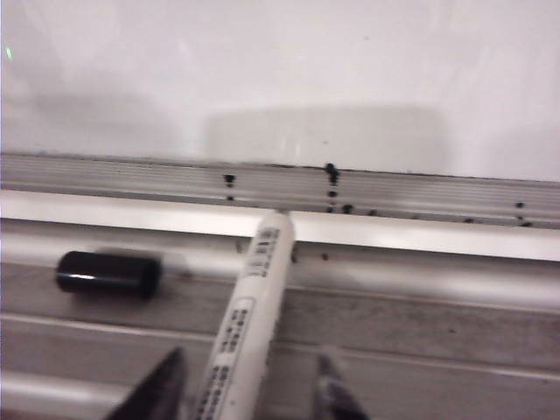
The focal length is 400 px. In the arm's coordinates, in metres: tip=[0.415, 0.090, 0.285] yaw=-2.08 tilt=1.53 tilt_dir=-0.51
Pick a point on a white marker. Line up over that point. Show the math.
White marker: at (257, 280)
Spot straight below the gripper: (250, 373)
Offset right in the image: about 0.000 m
Offset up in the image: about 0.029 m
Image right, in the arm's axes = (cos(yaw), sin(yaw)) = (cos(-2.08), sin(-2.08)) = (-0.487, -0.873)
Image up, in the arm's axes = (-sin(yaw), cos(yaw)) = (0.873, -0.487)
Move = offset right * image right + offset up * image up = 0.000 * (-0.487, -0.873) + 0.029 * (0.873, -0.487) = (0.025, -0.014) m
New position = tip + move = (0.415, 0.090) + (0.025, -0.014) = (0.440, 0.076) m
Length of the move = sqrt(0.025^2 + (-0.014)^2) = 0.029 m
Lined up before moving (within 0.02 m)? 0.029 >= 0.02, so no
